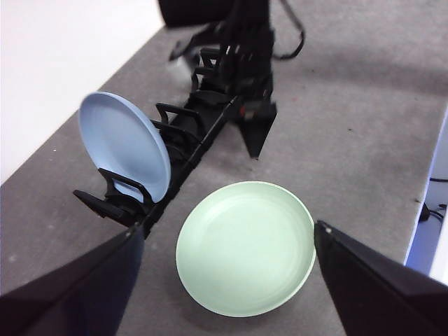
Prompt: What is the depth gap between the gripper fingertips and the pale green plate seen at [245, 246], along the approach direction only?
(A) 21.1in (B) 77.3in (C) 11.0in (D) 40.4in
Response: (C)

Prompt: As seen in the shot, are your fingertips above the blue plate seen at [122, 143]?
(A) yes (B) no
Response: (B)

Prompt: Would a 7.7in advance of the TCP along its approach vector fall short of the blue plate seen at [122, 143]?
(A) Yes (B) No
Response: (A)

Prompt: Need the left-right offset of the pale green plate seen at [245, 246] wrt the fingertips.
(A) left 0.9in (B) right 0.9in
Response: (B)

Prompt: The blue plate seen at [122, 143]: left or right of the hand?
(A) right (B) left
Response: (B)

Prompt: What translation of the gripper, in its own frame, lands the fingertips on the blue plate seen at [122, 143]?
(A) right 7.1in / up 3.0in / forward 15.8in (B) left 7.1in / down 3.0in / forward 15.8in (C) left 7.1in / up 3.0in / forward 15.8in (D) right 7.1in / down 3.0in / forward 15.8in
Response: (B)

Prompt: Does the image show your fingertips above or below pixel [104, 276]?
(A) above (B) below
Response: (A)

